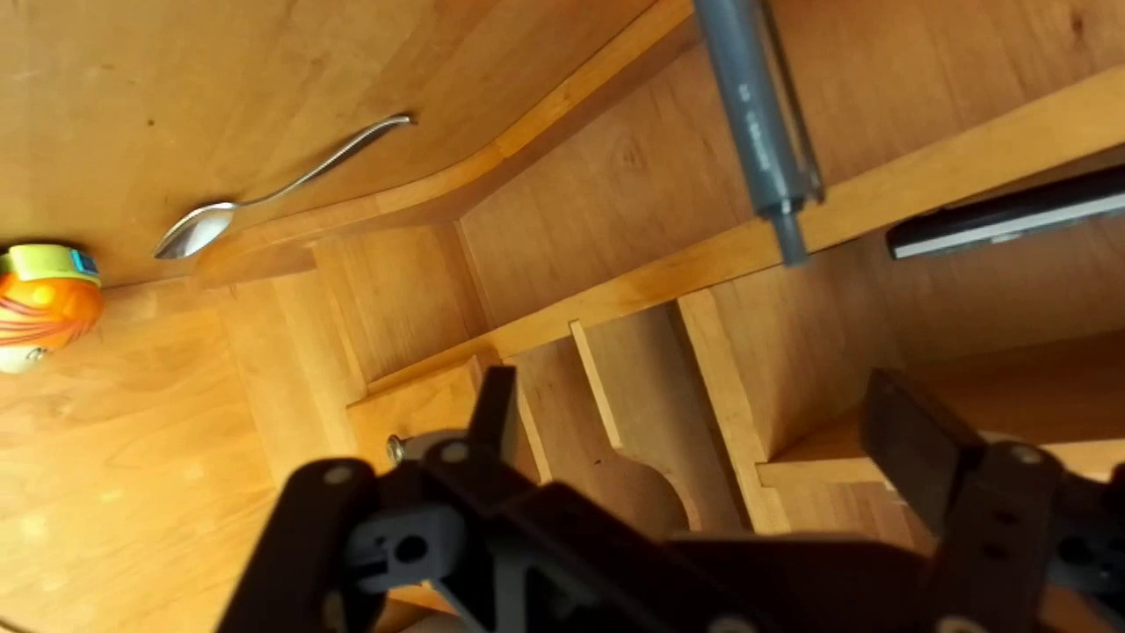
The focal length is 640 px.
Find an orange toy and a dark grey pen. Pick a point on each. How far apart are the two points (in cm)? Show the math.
Orange toy: pixel (47, 308), depth: about 39.8 cm
Dark grey pen: pixel (754, 113), depth: about 12.3 cm
Gap across the image: about 35.8 cm
Depth gap = 39.8 - 12.3 = 27.5 cm
Distance = sqrt(gap across the image^2 + depth gap^2) = sqrt(35.8^2 + 27.5^2) = 45.1 cm
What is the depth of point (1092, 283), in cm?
28.3
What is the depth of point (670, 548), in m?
0.087
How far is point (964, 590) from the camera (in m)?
0.074
